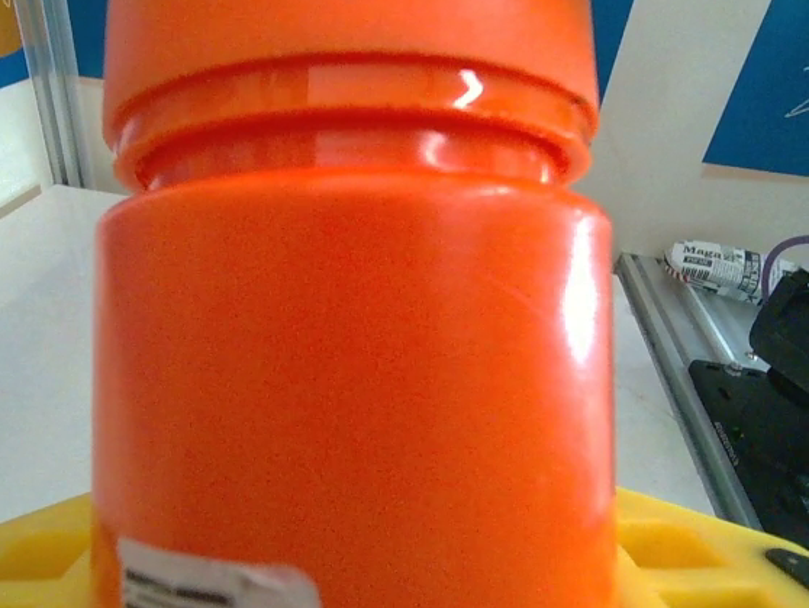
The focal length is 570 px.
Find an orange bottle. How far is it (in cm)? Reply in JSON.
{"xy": [353, 402], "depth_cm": 4.9}
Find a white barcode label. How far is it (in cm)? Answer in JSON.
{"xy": [173, 591], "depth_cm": 5.2}
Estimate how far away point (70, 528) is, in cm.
6.8
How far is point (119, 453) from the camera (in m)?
0.06
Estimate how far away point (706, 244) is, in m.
0.64
